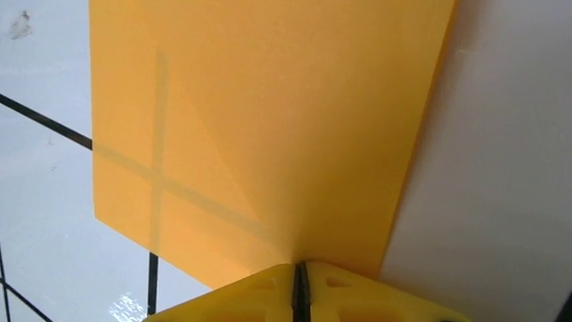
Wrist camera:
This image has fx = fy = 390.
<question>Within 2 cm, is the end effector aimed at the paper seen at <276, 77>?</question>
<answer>nope</answer>
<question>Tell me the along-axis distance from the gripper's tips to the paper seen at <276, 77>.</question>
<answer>13 mm in the pointing direction.</answer>
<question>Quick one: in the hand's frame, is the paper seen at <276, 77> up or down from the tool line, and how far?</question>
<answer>Move the gripper 47 mm up.</answer>
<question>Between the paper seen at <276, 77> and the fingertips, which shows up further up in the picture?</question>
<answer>In the picture, the paper seen at <276, 77> appears further up.</answer>
